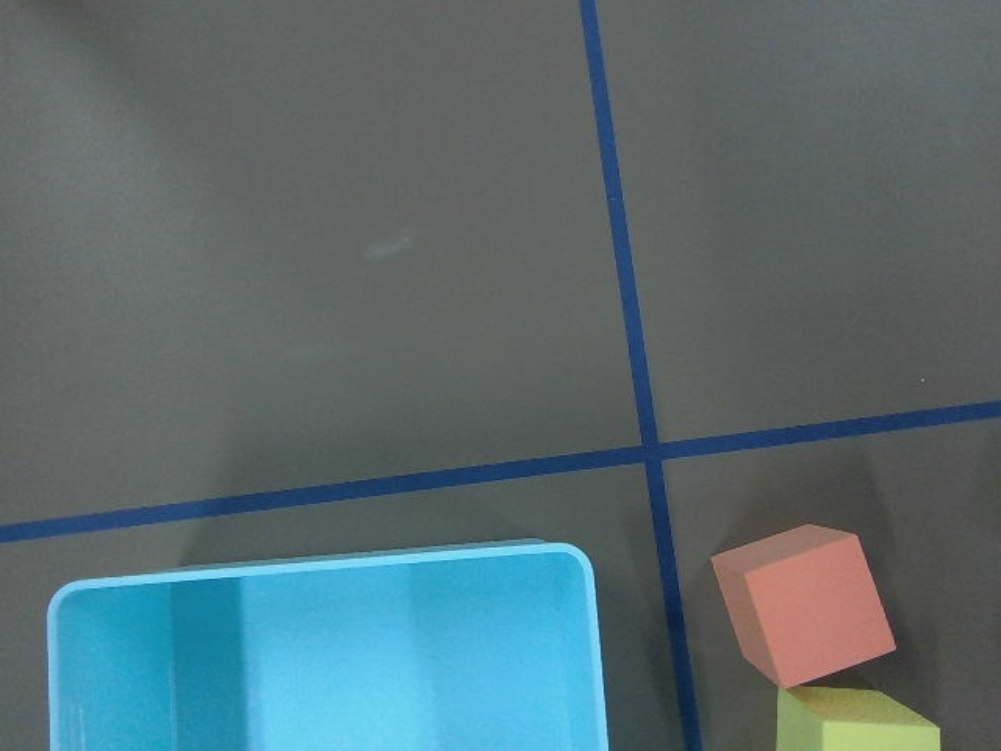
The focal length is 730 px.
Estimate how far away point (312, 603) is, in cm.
41.6
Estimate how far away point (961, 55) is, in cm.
45.9
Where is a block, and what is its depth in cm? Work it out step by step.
Position in the image: (801, 595)
Edge pixels: (780, 533), (827, 674)
Span in pixels = sqrt((827 - 780)^2 + (674 - 533)^2) = 149 px
True span ≈ 7.8 cm
Depth = focal length * true span / span in pixels = 730 * 7.8 / 149 = 38.2 cm
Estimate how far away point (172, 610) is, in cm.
41.4
